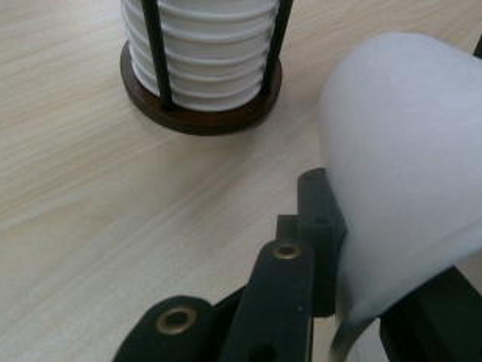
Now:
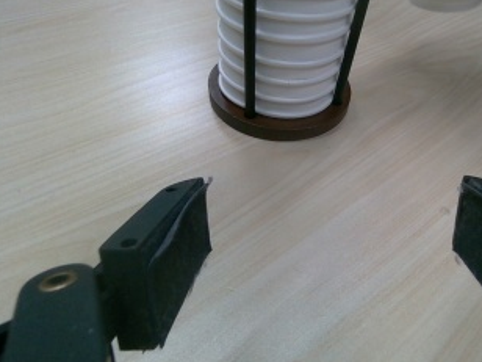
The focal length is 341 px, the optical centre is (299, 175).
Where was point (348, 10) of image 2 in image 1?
[271, 5]
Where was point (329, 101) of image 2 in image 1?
[257, 90]
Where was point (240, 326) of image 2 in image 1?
hidden
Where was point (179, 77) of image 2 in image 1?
[86, 48]
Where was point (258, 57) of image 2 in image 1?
[169, 52]
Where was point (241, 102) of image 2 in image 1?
[157, 93]
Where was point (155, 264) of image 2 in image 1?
on the gripper
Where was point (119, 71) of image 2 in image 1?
[8, 35]
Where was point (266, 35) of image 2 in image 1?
[176, 32]
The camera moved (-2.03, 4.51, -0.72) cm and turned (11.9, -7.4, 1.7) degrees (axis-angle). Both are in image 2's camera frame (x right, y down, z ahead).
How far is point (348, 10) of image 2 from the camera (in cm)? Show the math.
In image 1: (271, 5)
Lens distortion: small
Without the rotation = (271, 5) rotated by (-11.9, 7.4, -1.7) degrees = (312, 87)
Parallax in y = 87 - 10 = 77 px
Pixels from centre = 87 - 175 = -88 px
Depth = (focal length * move down - pixels from centre * move ahead) / parallax = (341 * 4.51 - (-88) * (-0.72)) / 77 = (1537.91 - 63.36) / 77 = 1474.55 / 77 = 19.1 cm
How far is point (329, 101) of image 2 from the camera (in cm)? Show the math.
In image 1: (257, 90)
Lens distortion: small
Without the rotation = (257, 90) rotated by (-11.9, 7.4, -1.7) degrees = (301, 164)
Parallax in y = 164 - 101 = 63 px
Pixels from centre = 164 - 175 = -11 px
Depth = (focal length * move down - pixels from centre * move ahead) / parallax = (341 * 4.51 - (-11) * (-0.72)) / 63 = (1537.91 - 7.92) / 63 = 1529.99 / 63 = 24.3 cm
